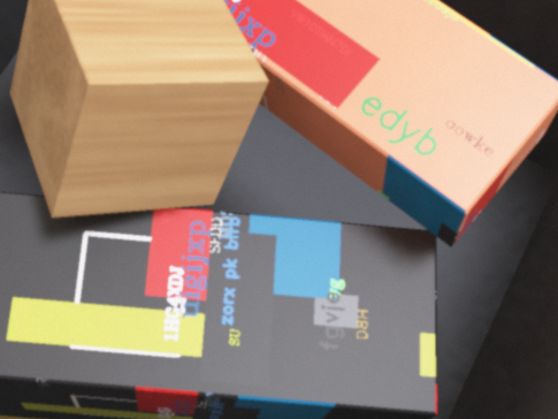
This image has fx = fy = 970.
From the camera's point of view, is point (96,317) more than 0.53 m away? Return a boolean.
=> False
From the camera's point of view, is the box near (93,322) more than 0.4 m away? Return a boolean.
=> False
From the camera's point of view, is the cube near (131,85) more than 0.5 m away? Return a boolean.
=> False
